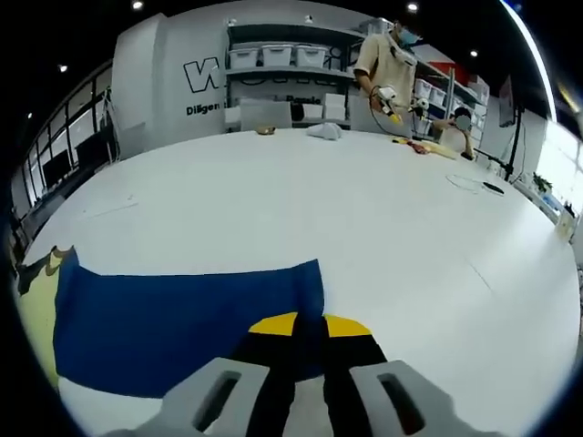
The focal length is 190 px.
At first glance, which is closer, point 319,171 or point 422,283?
point 422,283

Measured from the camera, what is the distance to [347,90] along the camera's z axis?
204.8cm

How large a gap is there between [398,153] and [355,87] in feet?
7.477

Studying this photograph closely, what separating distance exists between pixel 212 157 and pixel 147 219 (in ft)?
0.936

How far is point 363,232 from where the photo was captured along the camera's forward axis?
205 millimetres

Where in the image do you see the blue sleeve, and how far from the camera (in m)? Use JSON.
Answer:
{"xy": [173, 323], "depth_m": 0.103}

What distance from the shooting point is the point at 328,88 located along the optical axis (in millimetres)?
2035

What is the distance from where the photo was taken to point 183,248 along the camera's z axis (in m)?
0.174

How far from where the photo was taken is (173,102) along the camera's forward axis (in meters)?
1.607

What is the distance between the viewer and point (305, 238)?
0.196 m

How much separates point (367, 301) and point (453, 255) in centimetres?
13.6

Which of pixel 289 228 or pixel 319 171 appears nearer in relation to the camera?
pixel 289 228

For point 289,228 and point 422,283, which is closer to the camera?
point 422,283

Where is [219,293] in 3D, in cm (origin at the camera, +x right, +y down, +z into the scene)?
(-6.3, 5.0, 13.1)

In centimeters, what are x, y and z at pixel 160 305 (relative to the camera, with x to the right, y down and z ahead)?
(-11.1, 6.1, 11.2)

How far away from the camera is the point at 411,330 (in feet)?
0.369

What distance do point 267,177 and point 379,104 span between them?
0.773m

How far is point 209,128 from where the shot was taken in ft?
6.484
